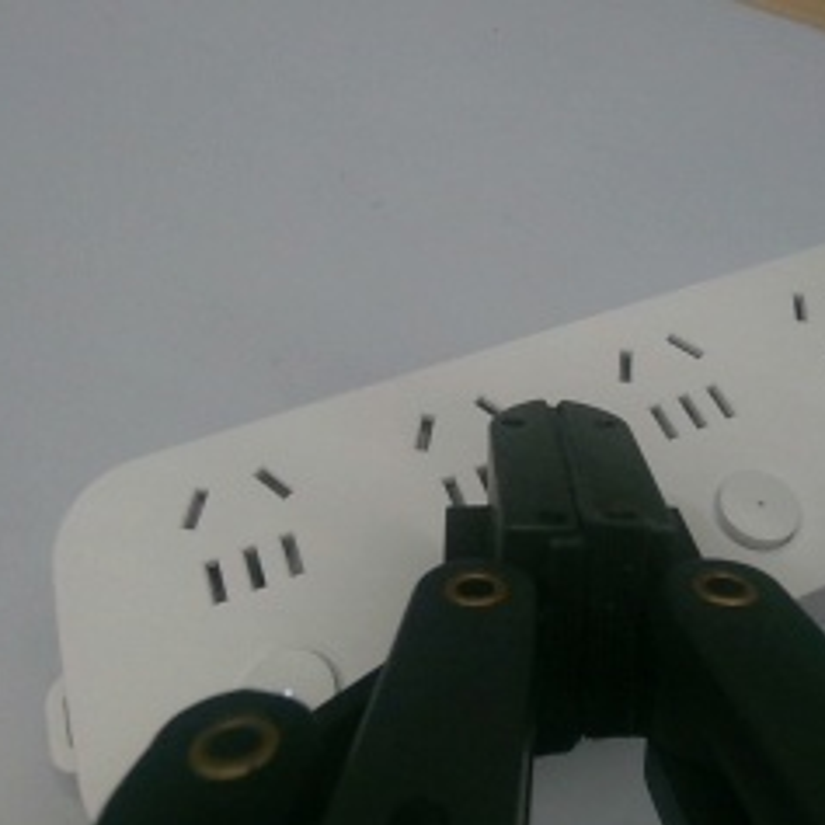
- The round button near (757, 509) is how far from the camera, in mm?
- approx. 131 millimetres
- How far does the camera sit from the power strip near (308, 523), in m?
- approx. 0.13 metres
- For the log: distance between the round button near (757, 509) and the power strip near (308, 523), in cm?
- approx. 8 centimetres
